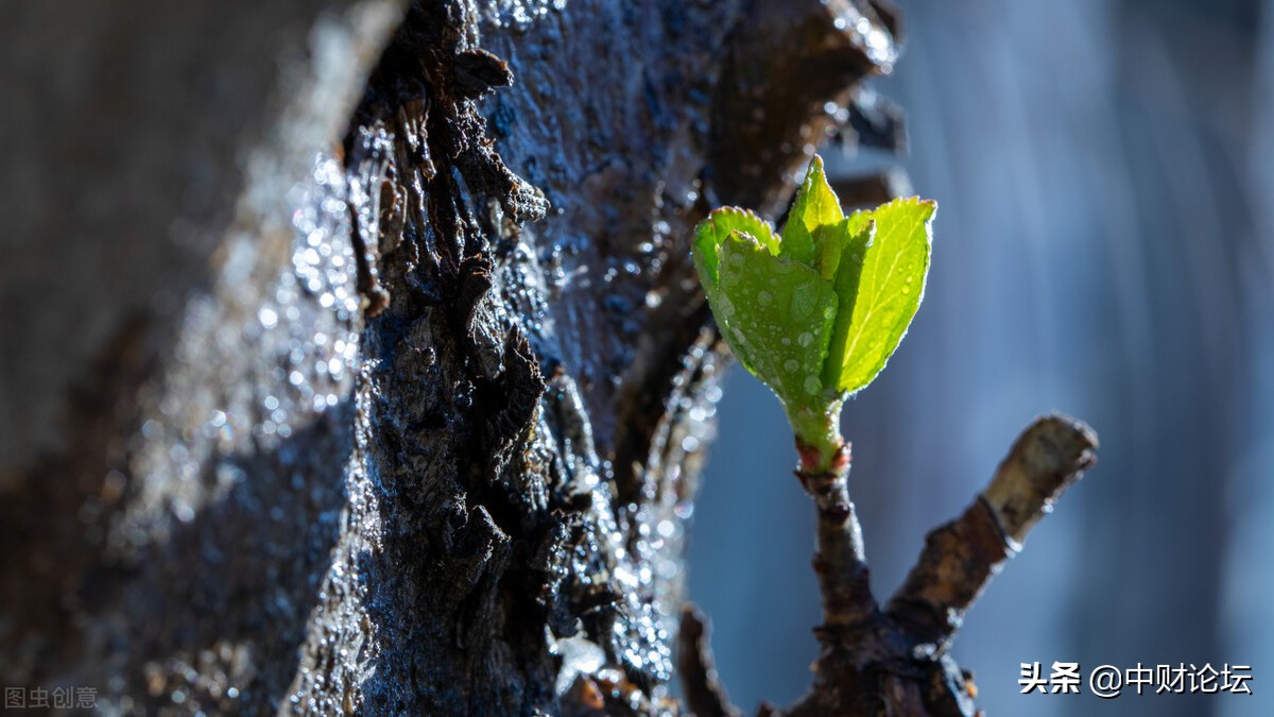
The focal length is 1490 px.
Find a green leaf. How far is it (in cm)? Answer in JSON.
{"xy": [881, 291], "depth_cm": 13.8}
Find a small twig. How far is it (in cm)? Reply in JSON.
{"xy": [990, 528], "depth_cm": 17.1}
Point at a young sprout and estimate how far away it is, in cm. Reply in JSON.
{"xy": [816, 297], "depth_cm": 13.4}
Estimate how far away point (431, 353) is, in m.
0.133
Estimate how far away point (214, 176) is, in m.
0.098
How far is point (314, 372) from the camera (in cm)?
11.2
